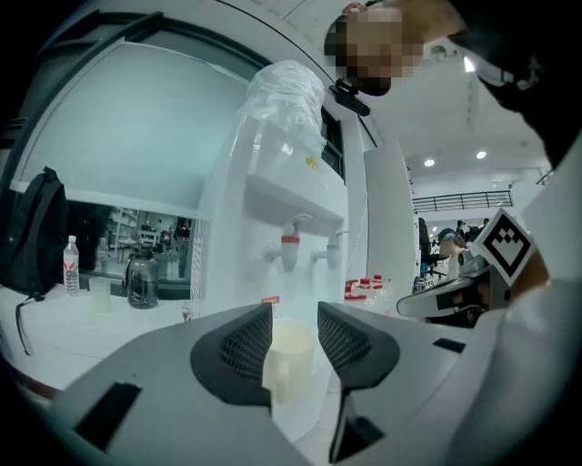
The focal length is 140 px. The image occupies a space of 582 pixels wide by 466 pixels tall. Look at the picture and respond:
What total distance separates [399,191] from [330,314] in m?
1.439

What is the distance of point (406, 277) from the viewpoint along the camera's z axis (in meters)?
0.934

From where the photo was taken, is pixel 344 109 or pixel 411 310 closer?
pixel 411 310

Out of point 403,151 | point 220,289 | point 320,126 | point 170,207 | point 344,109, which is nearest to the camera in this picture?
point 220,289

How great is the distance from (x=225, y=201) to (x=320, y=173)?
18.6 centimetres

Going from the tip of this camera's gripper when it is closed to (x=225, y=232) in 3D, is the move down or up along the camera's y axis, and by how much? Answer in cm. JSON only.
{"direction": "up", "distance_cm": 5.5}

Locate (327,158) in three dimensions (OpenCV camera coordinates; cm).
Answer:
(42.3, -91.0, 151.1)

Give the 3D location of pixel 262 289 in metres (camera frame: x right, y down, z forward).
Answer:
(-0.044, 0.082, 0.190)

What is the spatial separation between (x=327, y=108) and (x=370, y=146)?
84.9 cm

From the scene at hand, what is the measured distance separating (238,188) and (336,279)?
0.276m

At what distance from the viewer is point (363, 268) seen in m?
1.200

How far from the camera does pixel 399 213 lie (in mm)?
1044

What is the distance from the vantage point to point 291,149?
0.196m

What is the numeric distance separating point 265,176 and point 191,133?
87.6cm

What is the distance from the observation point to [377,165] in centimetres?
123.0

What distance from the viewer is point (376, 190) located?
1220mm

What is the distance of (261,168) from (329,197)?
0.152 metres

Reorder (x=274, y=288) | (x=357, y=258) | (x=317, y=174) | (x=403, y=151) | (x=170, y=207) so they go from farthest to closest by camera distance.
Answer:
(x=403, y=151)
(x=357, y=258)
(x=170, y=207)
(x=317, y=174)
(x=274, y=288)

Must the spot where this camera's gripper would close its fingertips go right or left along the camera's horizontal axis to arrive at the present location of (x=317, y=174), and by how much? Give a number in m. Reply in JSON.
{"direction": "right", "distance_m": 0.038}

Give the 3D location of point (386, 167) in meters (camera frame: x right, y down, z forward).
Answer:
(0.954, -0.672, 1.155)

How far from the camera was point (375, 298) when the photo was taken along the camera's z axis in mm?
738

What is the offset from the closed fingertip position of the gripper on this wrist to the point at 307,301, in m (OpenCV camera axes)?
(0.022, 0.081, 0.145)

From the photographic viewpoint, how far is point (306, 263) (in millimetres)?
260

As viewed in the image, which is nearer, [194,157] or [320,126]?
[320,126]

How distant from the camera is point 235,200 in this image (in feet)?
0.449

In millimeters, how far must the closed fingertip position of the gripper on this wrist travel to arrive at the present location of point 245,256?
100

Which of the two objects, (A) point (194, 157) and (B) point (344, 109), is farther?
(B) point (344, 109)
